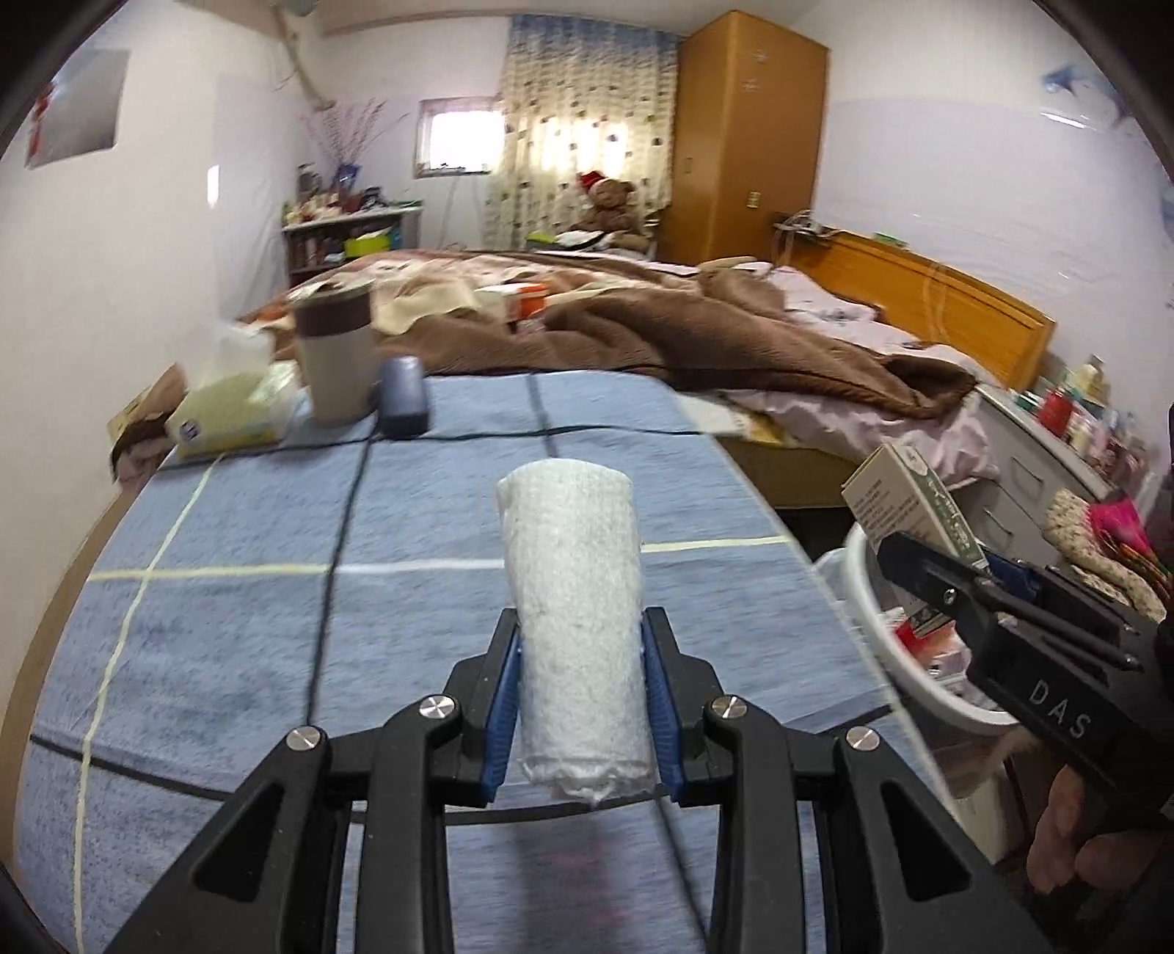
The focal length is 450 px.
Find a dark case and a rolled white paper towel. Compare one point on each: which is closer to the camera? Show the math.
Dark case: at (402, 397), depth ≈ 39.4 cm
Rolled white paper towel: at (572, 623), depth ≈ 11.1 cm
Compare the depths: 11.1 < 39.4
Closer: rolled white paper towel
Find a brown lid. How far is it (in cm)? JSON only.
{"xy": [335, 313], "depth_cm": 33.0}
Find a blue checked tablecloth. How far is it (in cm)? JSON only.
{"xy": [256, 623], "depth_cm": 21.2}
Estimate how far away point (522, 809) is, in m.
0.161
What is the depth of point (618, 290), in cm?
80.1
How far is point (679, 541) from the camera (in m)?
0.304
